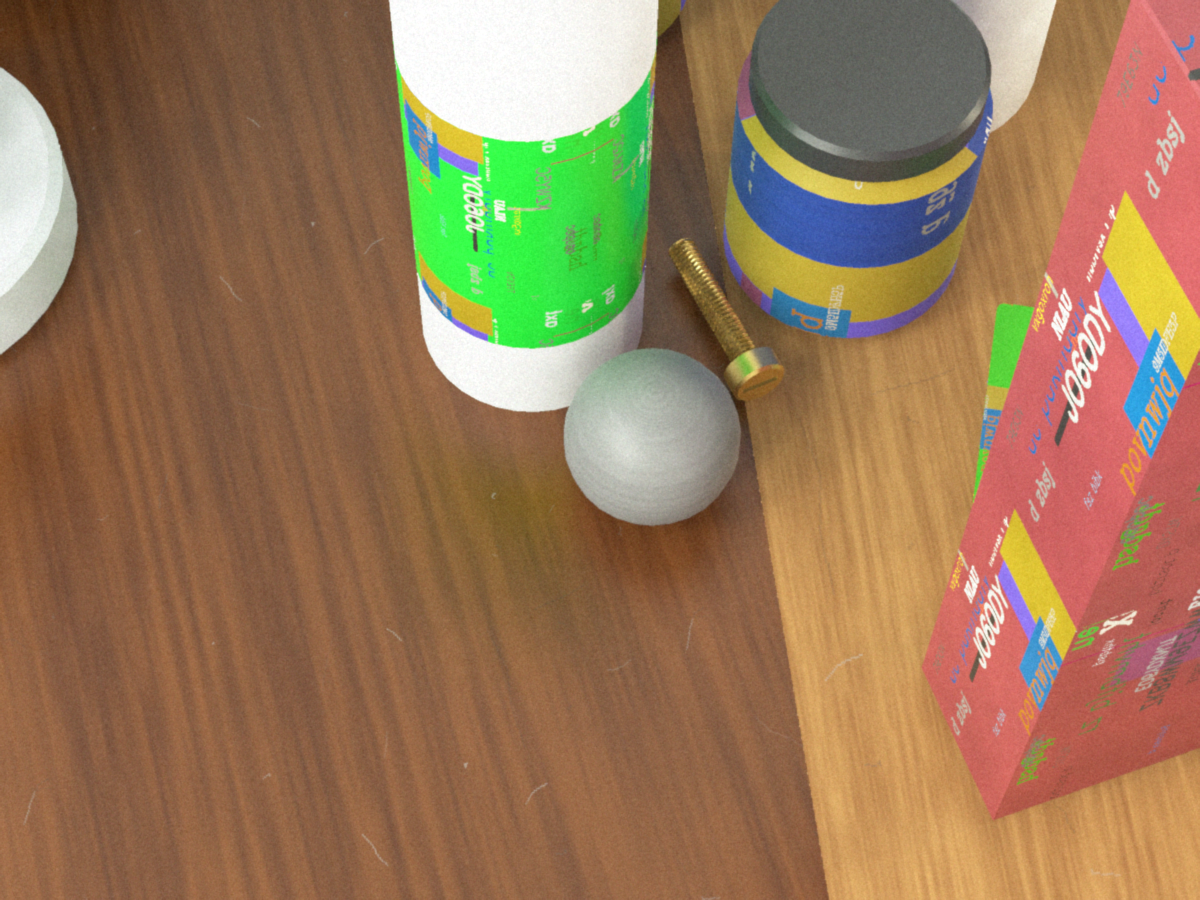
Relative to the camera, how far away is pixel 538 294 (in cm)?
73.1

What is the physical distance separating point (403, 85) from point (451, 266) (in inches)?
2.89

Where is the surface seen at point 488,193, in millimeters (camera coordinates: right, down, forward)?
(-32, -75, 686)

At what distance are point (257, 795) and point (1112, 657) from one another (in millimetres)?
265

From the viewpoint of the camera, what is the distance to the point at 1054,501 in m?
0.590

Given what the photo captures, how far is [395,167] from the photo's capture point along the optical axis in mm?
842

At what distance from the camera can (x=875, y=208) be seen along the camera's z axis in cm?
73.5

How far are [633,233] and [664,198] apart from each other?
10.5 centimetres

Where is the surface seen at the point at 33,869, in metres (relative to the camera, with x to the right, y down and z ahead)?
(-0.171, 0.127, 0.712)

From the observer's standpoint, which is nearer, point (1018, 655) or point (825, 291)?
point (1018, 655)

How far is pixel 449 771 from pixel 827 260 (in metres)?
0.203

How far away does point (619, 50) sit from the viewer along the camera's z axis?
0.645m

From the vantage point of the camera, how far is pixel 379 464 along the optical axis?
782mm

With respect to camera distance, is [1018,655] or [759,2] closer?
[1018,655]

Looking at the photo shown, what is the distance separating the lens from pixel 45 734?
73.4 centimetres

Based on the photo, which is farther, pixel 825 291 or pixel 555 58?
pixel 825 291

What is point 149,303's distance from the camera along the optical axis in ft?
2.666
